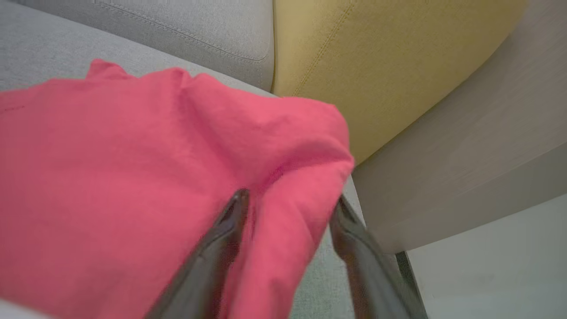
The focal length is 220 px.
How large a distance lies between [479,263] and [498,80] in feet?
1.330

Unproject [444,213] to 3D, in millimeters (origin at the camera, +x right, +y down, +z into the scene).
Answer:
(344, 79, 460)

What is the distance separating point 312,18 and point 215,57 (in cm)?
18.4

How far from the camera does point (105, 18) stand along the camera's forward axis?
317mm

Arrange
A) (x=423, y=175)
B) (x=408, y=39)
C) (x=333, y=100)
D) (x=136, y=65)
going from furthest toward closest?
(x=423, y=175)
(x=333, y=100)
(x=408, y=39)
(x=136, y=65)

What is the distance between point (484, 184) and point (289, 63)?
0.424 m

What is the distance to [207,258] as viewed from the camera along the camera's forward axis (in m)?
0.070

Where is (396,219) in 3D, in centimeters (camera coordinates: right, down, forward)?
(27.0, 10.1, 52.0)

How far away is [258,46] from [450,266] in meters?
0.698

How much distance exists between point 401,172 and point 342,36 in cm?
33.2

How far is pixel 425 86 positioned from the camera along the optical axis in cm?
40.0

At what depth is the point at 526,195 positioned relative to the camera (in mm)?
392

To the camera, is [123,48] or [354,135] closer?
[123,48]

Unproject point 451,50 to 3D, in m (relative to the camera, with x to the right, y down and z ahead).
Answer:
(0.277, -0.208, 0.347)

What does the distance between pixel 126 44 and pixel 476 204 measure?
637 mm

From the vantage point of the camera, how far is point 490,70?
378 millimetres

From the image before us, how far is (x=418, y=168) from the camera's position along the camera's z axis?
47.9 centimetres

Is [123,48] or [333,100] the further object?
[333,100]

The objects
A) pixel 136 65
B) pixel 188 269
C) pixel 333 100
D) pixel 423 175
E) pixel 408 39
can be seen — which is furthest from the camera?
pixel 423 175

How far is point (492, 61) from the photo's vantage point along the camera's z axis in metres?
0.376

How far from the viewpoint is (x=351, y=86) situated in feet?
1.293

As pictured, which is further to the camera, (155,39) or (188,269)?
(155,39)

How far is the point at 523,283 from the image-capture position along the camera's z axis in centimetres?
41.1
